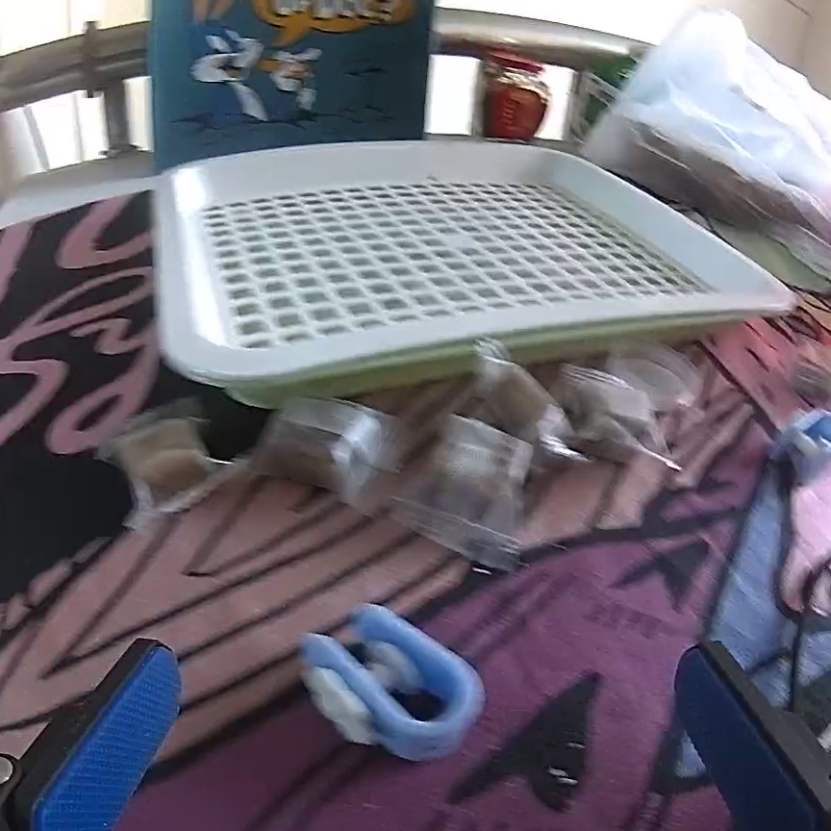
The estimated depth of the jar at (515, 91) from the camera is 20.9 in.
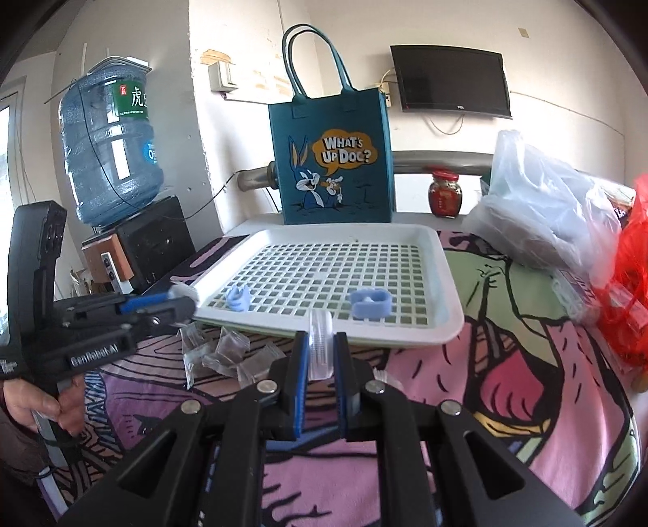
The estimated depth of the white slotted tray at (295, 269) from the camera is 13.9 in.
